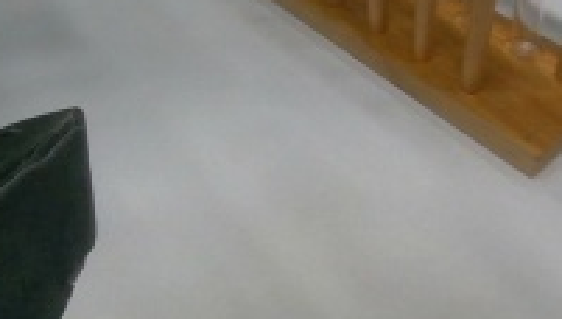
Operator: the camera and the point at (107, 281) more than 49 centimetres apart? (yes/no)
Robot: no
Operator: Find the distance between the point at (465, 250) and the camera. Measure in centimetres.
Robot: approximately 23.3 centimetres
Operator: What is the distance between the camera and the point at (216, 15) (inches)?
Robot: approximately 13.6 inches
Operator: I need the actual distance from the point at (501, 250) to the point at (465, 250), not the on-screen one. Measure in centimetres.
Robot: approximately 1.4 centimetres
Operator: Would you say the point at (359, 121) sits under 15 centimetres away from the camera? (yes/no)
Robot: no
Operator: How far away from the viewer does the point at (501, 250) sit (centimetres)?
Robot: approximately 23.2 centimetres
